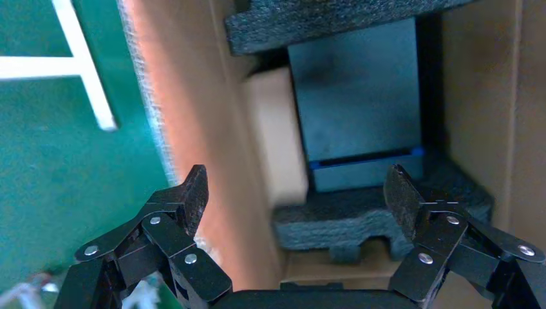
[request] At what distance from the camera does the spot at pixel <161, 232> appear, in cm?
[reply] The depth is 10.0 centimeters.
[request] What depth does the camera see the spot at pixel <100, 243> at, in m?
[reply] About 0.097 meters.
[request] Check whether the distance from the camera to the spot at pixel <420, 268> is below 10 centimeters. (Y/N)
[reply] Y
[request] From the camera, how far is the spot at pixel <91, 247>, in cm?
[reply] The camera is 9.5 centimeters from the spot at pixel <91, 247>.
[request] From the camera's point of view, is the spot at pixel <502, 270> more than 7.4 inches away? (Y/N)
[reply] N
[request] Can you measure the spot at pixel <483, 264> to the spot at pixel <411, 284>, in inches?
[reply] It comes to 1.6 inches.
